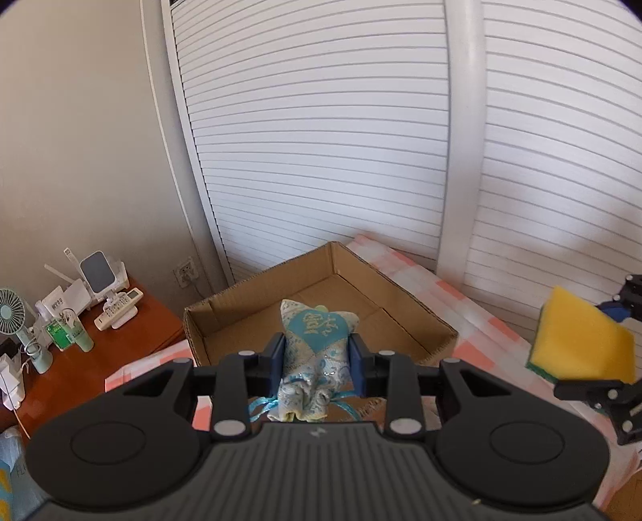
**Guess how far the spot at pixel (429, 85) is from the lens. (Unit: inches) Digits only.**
13.9

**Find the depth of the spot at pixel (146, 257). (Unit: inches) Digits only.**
32.5

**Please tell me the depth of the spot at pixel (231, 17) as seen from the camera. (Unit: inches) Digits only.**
17.7

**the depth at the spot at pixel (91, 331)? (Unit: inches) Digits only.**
20.4

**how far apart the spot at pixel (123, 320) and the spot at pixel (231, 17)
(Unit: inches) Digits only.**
27.1

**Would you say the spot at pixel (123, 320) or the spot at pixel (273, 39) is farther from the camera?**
spot at pixel (123, 320)

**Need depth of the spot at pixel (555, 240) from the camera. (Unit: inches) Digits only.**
12.8

